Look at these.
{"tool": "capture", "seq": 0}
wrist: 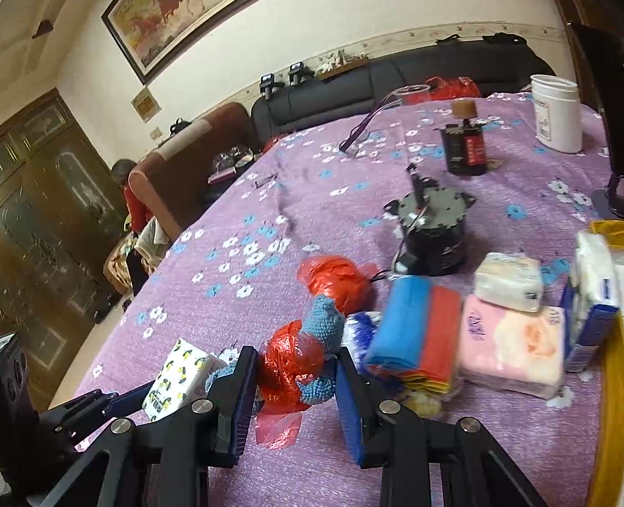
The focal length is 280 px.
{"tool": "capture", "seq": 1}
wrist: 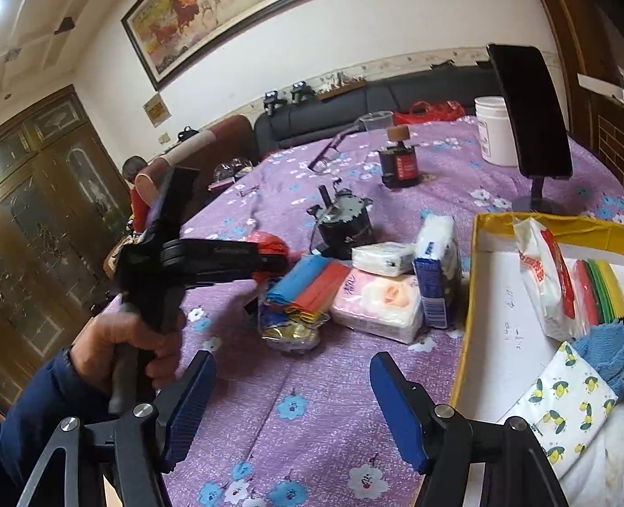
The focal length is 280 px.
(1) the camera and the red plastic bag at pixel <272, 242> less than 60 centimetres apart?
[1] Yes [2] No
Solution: [1]
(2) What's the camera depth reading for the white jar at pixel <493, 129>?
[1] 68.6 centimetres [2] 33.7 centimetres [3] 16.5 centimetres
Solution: [2]
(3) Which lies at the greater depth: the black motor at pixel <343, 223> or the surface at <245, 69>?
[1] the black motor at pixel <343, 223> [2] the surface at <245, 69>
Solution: [2]
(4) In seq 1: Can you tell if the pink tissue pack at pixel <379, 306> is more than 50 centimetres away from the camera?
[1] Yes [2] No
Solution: [2]
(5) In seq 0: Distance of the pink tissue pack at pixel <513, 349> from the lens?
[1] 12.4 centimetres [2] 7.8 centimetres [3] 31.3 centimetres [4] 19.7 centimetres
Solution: [1]
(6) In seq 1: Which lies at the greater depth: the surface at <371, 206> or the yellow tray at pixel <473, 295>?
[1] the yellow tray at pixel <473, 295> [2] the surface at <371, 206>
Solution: [2]
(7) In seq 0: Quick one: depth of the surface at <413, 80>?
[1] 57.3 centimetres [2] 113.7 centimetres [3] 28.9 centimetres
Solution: [2]
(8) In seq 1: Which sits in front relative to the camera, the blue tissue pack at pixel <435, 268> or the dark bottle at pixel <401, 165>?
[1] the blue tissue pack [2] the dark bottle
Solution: [1]
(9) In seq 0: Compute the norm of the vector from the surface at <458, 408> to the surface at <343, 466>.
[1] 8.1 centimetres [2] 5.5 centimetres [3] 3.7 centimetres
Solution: [1]
